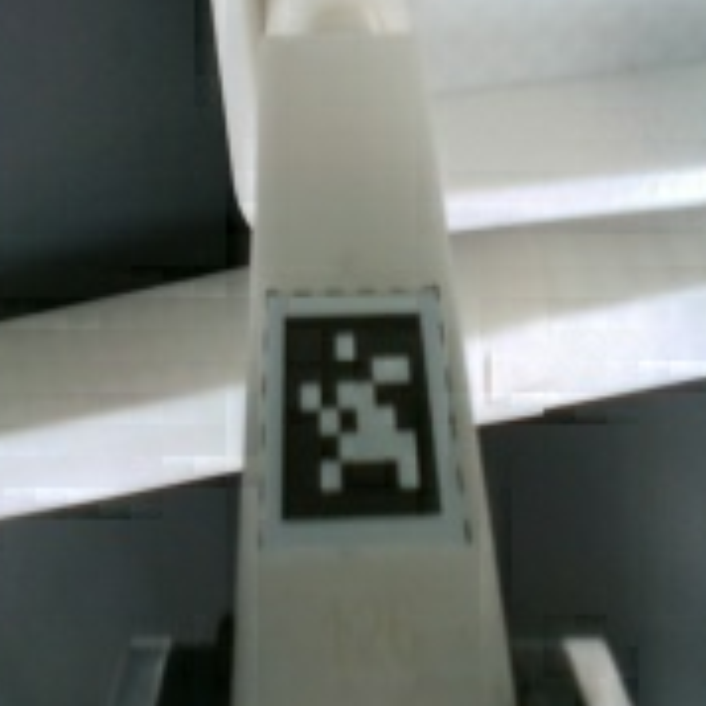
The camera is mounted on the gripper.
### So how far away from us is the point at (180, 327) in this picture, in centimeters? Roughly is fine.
about 19 cm

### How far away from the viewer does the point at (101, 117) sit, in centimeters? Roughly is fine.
about 17 cm

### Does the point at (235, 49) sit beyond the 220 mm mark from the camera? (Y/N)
N

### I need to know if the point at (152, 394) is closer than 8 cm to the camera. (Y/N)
N

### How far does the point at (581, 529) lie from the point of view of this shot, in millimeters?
about 253 mm

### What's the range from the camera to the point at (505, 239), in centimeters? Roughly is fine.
about 18 cm

